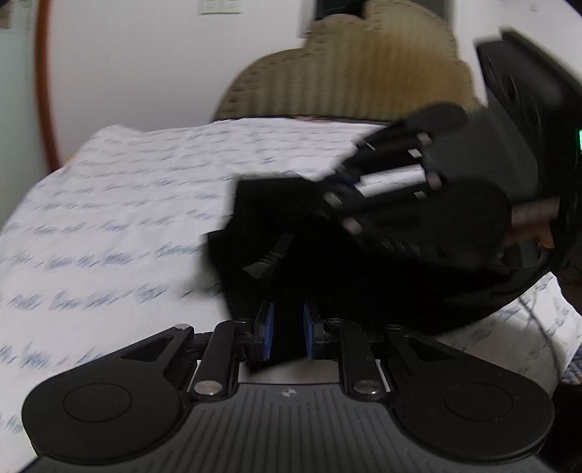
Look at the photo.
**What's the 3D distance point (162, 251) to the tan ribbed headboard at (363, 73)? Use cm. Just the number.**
132.8

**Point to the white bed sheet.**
(119, 204)

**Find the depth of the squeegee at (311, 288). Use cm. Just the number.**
Not in frame.

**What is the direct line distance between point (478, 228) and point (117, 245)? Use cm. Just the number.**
34.7

